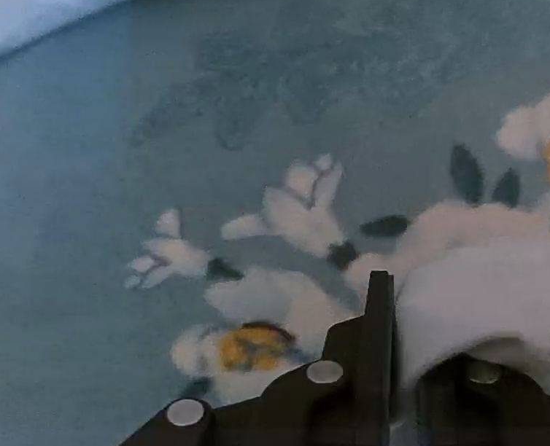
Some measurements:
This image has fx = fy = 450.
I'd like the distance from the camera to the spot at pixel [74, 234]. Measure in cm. 16.3 cm
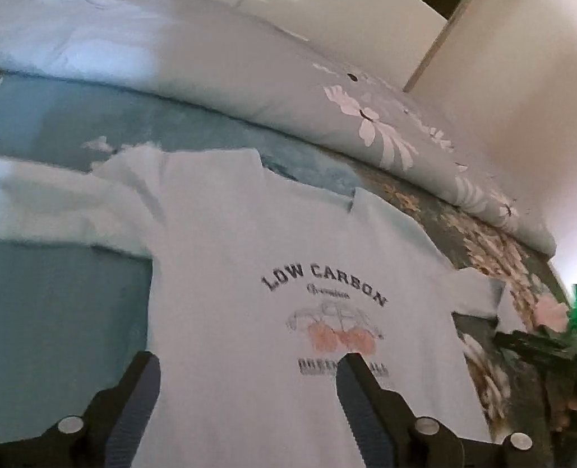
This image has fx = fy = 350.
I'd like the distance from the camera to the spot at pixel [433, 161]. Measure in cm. 64.2 cm
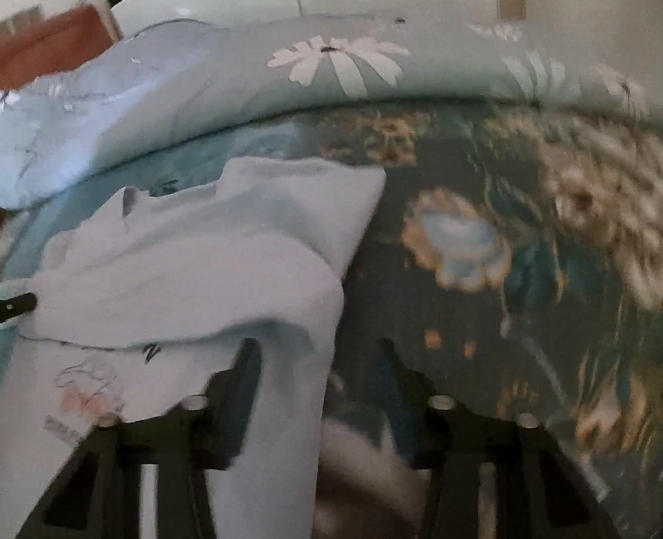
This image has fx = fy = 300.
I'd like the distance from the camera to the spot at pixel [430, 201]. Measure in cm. 20.4 cm
